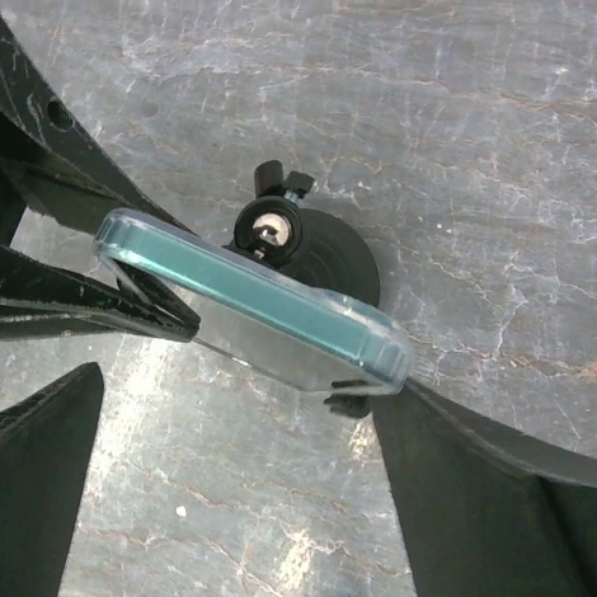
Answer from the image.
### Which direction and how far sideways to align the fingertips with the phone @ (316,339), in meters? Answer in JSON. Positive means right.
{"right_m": 0.016}

